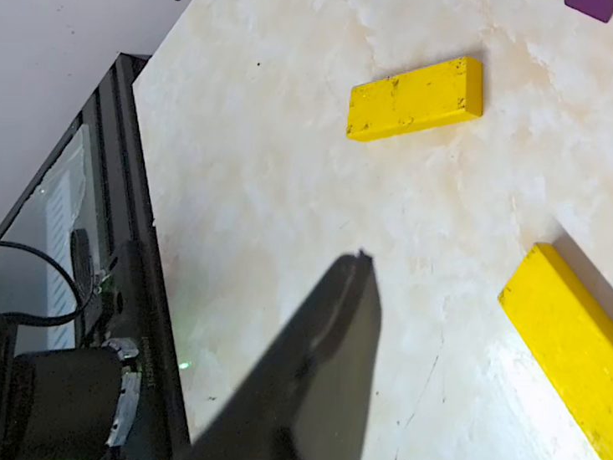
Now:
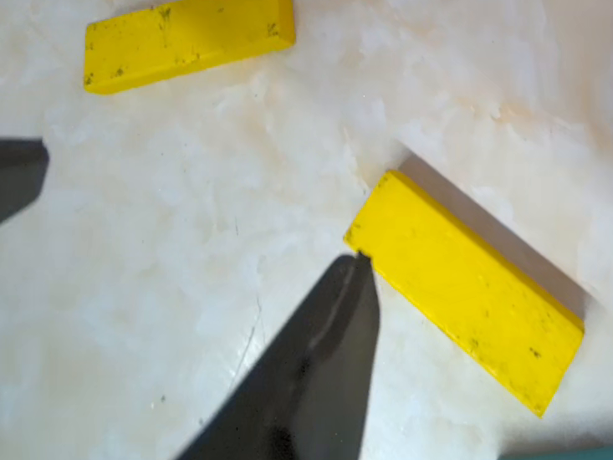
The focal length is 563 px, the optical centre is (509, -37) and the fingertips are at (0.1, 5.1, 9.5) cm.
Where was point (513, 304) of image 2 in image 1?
out of view
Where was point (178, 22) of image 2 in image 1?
[402, 91]
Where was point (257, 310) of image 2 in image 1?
[441, 341]
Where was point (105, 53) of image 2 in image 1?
[360, 111]
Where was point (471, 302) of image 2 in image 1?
[596, 393]
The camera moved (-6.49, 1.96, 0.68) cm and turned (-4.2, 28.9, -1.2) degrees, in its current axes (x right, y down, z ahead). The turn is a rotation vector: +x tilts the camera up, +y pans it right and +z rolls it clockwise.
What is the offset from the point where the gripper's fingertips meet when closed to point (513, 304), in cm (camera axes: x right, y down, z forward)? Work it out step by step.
Same point in image 1: out of view, so can't triangulate
Depth by eye: about 20.0 cm
Right of the camera: about 0.2 cm
Down from the camera: about 11.3 cm
From the fingertips = (right, down, depth) - fingertips = (0.2, 11.3, 20.0) - (0.1, 5.1, 9.5) = (0.1, 6.2, 10.5) cm
Between the fingers? no
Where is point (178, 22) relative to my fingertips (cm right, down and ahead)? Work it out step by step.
Same point in image 1: (402, 91)
Lens distortion: small
Corrected for the turn = (402, 91) rotated by (4.2, -28.9, 1.2) degrees = (44, 70)
Parallax in x = 44 - 178 = -134 px
Pixels from centre = 44 - 509 = -465 px
Depth = (focal length * move right - pixels from centre * move ahead) / parallax = (563 * (-6.49) - (-465) * 0.68) / (-134) = (-3653.87 - (-316.2)) / (-134) = -3337.67 / (-134) = 24.9 cm
Right of the camera: about -14.6 cm
Down from the camera: about 2.4 cm
From the fingertips = (right, down, depth) - fingertips = (-14.6, 2.4, 24.9) - (0.1, 5.1, 9.5) = (-14.7, -2.7, 15.4) cm
Between the fingers? no
